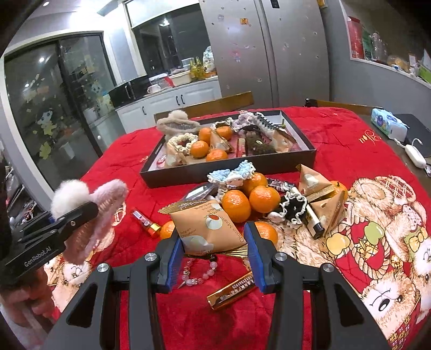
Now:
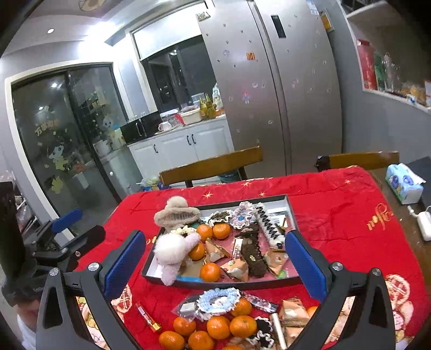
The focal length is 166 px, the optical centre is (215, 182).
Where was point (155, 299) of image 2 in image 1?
[154, 201]
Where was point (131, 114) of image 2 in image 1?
[119, 80]
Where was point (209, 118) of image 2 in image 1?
[199, 79]
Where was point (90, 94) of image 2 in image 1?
[80, 61]
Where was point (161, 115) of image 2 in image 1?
[150, 79]
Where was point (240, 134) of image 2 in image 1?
[230, 91]
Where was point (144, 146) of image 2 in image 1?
[132, 109]
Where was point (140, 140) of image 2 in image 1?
[129, 103]
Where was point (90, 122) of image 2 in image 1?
[79, 88]
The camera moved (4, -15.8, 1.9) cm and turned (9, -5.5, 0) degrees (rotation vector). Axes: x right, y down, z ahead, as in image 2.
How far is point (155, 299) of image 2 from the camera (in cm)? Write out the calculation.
Match in image 1: (154, 201)
Lens distortion: too large to triangulate
Estimated depth ≈ 25.8 cm
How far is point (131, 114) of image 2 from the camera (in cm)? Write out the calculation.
Match in image 1: (119, 80)
Lens distortion: too large to triangulate
Estimated depth ≈ 196.4 cm
